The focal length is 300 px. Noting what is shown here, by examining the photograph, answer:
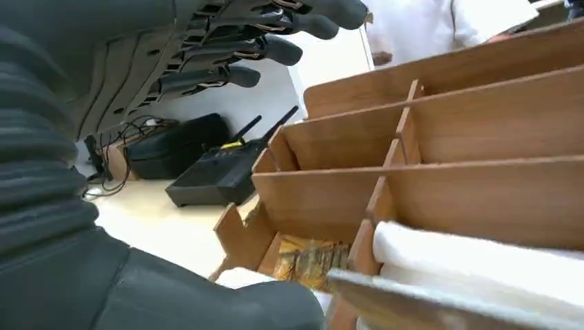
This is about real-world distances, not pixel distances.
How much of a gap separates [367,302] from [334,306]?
0.178ft

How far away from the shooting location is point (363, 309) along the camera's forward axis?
0.07m

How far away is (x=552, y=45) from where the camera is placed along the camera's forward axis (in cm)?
14.9

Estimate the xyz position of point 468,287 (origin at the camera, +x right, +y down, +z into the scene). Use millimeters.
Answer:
(66, 45, 111)

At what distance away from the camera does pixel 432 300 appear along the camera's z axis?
0.05 m

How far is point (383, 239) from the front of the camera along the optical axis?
133mm

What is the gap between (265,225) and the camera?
22.3 centimetres

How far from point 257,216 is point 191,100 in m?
0.75

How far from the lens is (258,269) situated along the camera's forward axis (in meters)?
0.21

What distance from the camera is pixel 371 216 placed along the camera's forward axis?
0.14 metres

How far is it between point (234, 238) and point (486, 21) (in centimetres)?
65.4

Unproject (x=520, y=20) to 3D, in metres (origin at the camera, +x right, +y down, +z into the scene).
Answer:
(0.430, -0.275, 0.554)

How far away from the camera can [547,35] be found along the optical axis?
5.84 inches

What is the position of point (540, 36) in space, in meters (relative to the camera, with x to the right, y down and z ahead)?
(0.127, -0.066, 0.150)

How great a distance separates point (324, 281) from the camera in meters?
0.18
